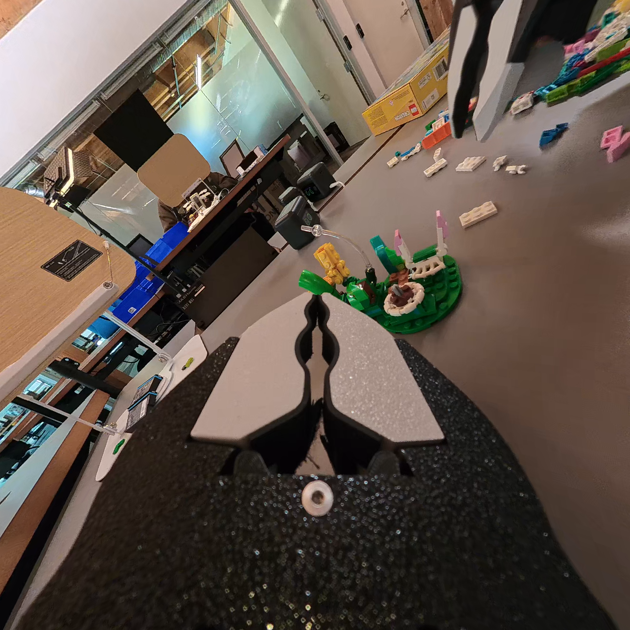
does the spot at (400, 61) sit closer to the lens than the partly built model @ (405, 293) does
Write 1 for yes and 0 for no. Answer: 0
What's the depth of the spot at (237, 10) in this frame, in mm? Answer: 3024
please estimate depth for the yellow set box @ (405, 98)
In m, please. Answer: 0.506
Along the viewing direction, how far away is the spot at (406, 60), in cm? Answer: 395.8
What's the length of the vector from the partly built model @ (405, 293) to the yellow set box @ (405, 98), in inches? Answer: 20.9
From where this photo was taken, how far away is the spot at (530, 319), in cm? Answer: 13.6
